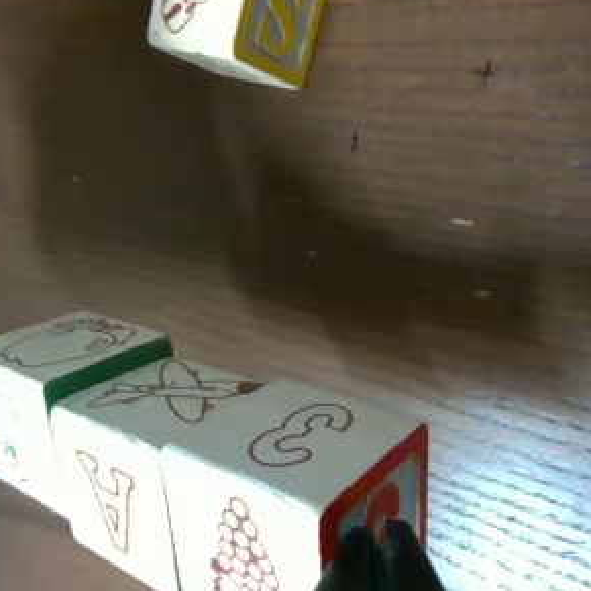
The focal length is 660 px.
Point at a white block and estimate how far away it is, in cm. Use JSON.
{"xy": [151, 410], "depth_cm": 11.1}
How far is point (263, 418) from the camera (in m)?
0.11
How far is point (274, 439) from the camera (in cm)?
10.1
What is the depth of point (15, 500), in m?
0.26
